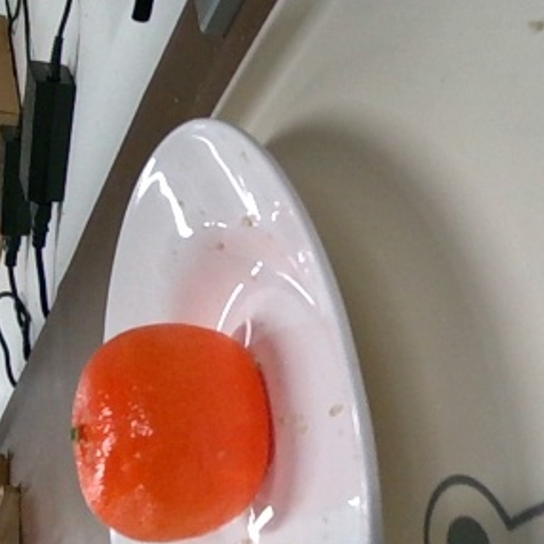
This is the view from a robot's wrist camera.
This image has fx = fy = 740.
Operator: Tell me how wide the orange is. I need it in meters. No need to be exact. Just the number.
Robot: 0.06
